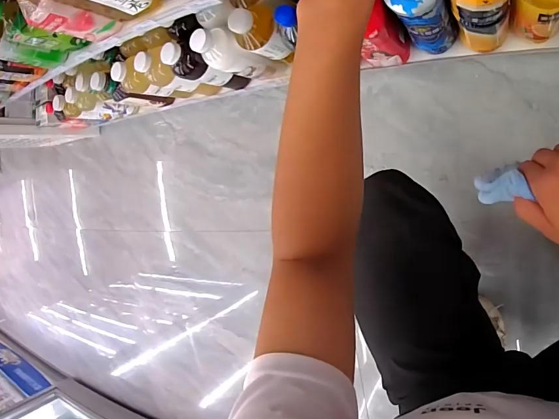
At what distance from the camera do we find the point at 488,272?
75.7 cm

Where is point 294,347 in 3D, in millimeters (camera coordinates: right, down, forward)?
(6, 106, 299)

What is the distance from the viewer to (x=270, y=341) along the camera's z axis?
1.031ft

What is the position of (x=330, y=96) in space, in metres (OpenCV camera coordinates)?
(0.037, -0.084, 0.293)

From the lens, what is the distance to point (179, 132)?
3.621 feet

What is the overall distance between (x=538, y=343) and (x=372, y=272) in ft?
1.642

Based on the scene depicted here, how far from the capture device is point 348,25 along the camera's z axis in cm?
26.4

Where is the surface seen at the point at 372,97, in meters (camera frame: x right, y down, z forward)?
(0.196, -0.242, 0.826)

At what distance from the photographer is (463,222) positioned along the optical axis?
0.780 metres

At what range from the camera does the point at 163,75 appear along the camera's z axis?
0.769m

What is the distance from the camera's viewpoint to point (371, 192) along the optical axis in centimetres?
54.2

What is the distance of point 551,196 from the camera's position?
0.265 meters

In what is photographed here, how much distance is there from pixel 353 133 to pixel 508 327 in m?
0.663

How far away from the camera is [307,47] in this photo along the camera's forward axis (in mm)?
285
